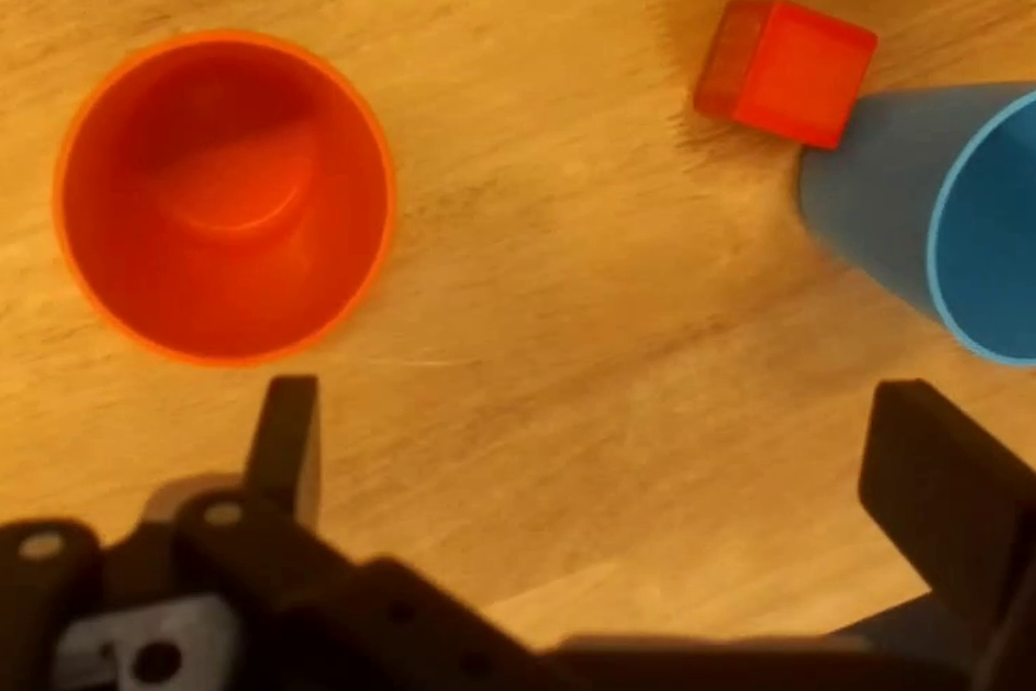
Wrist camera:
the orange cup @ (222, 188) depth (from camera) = 318 mm
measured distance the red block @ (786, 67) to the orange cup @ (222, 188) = 175 mm
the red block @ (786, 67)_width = 46 mm
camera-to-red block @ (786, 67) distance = 307 mm
